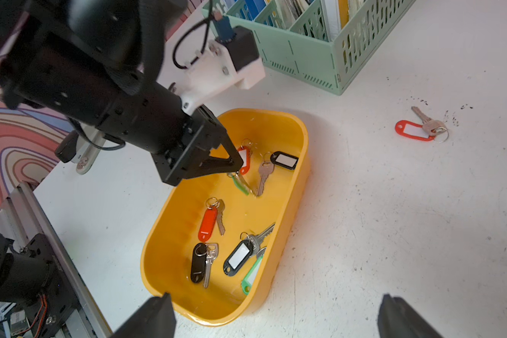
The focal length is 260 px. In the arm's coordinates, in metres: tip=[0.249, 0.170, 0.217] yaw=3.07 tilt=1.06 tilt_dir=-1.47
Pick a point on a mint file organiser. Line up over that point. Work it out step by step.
Mint file organiser: at (322, 56)
Going straight down, the gripper lands at: (341, 333)
Gap right in the picture ≈ 0.019 m (measured in the arm's xy plane; from this camera angle, the point appears left of the landing spot)
Gap up in the picture ≈ 0.311 m
Picture right, in the arm's axes = (cos(yaw), sin(yaw)) = (cos(3.07), sin(3.07)) = (-0.997, 0.072)
Picture up, in the arm's axes = (-sin(yaw), cos(yaw)) = (-0.072, -0.997)
Move = gap right × picture right + gap up × picture up = 0.019 × (-0.997, 0.072) + 0.311 × (-0.072, -0.997) = (-0.041, -0.309) m
Target = tip + move = (0.249, 0.170) + (-0.041, -0.309) = (0.208, -0.139) m
Length of the move = √((-0.041)² + (-0.309)²) = 0.312 m
Lined up before moving (within 0.02 m)? 0.312 ≥ 0.02, so no
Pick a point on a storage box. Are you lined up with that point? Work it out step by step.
Storage box: at (172, 252)
Going straight down, the gripper lands at: (341, 333)
Gap right in the picture ≈ -0.215 m
Gap up in the picture ≈ 0.088 m
Picture right, in the arm's axes = (cos(yaw), sin(yaw)) = (cos(3.07), sin(3.07)) = (-0.997, 0.072)
Picture up, in the arm's axes = (-sin(yaw), cos(yaw)) = (-0.072, -0.997)
Move = gap right × picture right + gap up × picture up = -0.215 × (-0.997, 0.072) + 0.088 × (-0.072, -0.997) = (0.208, -0.103) m
Target = tip + move = (0.249, 0.170) + (0.208, -0.103) = (0.457, 0.067) m
Length of the move = √(0.208² + (-0.103)²) = 0.232 m
Lined up (within 0.02 m)? 0.232 ≥ 0.02, so no
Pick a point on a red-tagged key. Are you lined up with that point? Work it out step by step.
Red-tagged key: at (418, 128)
Going straight down, the gripper lands at: (341, 333)
Gap right in the picture ≈ 0.127 m
Gap up in the picture ≈ 0.215 m
Picture right, in the arm's axes = (cos(yaw), sin(yaw)) = (cos(3.07), sin(3.07)) = (-0.997, 0.072)
Picture up, in the arm's axes = (-sin(yaw), cos(yaw)) = (-0.072, -0.997)
Move = gap right × picture right + gap up × picture up = 0.127 × (-0.997, 0.072) + 0.215 × (-0.072, -0.997) = (-0.142, -0.205) m
Target = tip + move = (0.249, 0.170) + (-0.142, -0.205) = (0.107, -0.035) m
Length of the move = √((-0.142)² + (-0.205)²) = 0.249 m
Lined up (within 0.02 m)? 0.249 ≥ 0.02, so no
